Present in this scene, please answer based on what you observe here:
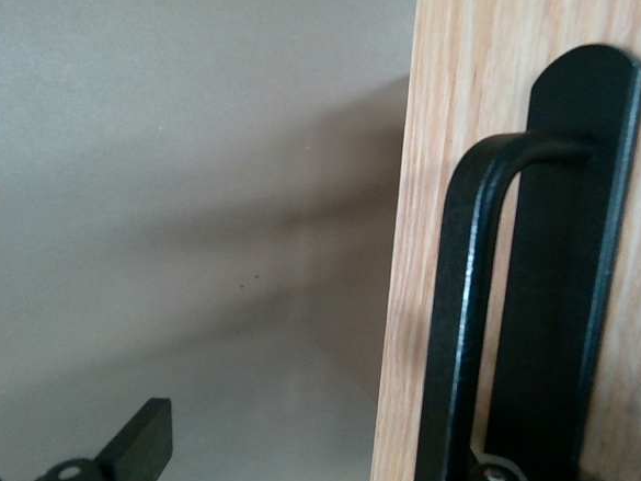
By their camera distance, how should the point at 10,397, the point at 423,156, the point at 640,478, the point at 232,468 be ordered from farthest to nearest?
the point at 232,468
the point at 10,397
the point at 423,156
the point at 640,478

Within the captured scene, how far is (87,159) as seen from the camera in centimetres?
27.8

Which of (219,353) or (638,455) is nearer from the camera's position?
(638,455)

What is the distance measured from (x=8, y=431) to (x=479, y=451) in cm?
31.8

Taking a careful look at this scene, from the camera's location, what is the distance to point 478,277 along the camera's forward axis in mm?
93

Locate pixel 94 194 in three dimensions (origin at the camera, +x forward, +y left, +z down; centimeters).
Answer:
(28.4, 15.0, -3.0)

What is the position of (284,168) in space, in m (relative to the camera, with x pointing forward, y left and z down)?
(0.327, 0.028, -0.055)

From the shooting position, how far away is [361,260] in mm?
368

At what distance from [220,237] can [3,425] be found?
195 mm

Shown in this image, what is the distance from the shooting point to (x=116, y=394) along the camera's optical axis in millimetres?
314

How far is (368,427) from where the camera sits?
1.339ft

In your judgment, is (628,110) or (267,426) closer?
(628,110)

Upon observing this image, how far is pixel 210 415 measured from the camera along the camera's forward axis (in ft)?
1.13

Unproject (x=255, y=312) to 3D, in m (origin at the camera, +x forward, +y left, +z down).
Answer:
(0.342, 0.052, 0.058)

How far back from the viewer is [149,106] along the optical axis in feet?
0.93

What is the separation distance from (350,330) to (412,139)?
9.33 inches

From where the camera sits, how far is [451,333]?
3.82 inches

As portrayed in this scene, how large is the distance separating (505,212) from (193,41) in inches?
9.65

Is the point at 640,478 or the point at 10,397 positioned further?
the point at 10,397

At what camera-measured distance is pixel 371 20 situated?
0.33 metres

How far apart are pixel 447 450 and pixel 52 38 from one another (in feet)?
0.99

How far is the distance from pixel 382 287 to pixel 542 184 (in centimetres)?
27.1

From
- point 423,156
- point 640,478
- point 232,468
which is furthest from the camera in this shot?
point 232,468
